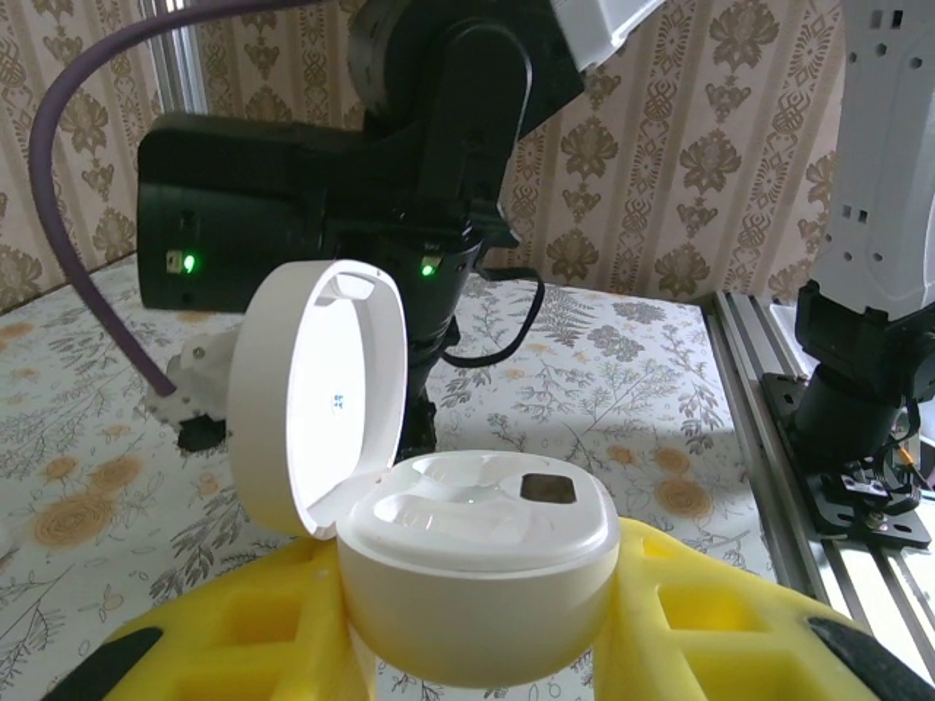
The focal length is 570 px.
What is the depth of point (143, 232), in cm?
18.3
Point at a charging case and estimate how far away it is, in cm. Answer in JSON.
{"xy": [478, 554], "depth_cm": 6.4}
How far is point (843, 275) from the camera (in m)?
0.381
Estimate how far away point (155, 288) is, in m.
0.191
